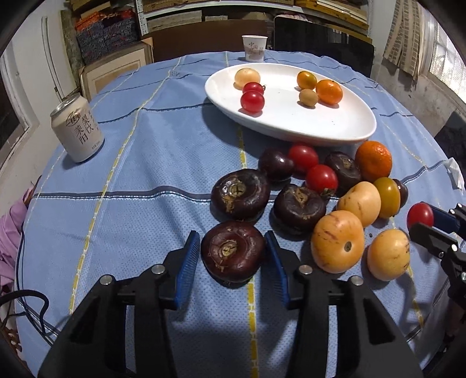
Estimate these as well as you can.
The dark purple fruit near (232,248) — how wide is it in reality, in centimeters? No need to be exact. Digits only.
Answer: 4
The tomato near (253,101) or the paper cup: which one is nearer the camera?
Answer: tomato
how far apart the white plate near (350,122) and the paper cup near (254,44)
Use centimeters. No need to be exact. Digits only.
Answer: 36
